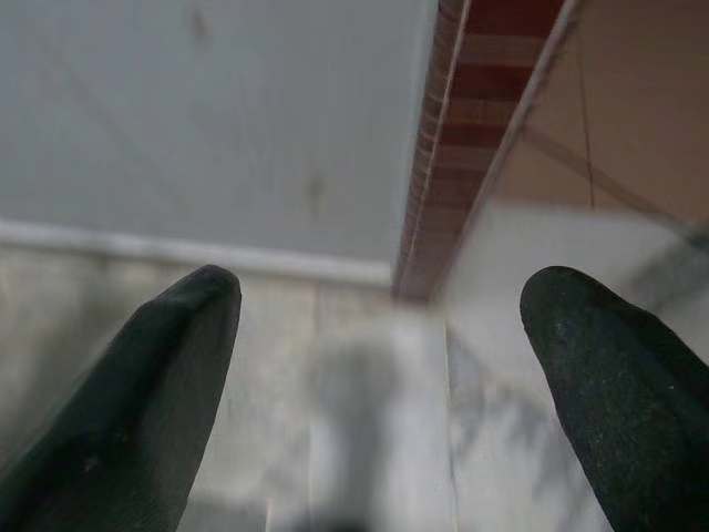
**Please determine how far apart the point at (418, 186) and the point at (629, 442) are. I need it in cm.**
37.1

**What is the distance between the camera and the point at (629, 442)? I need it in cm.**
6.8

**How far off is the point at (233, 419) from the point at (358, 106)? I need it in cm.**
48.8

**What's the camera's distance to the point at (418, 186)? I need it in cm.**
42.5

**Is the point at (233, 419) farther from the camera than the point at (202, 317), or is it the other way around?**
point at (233, 419)

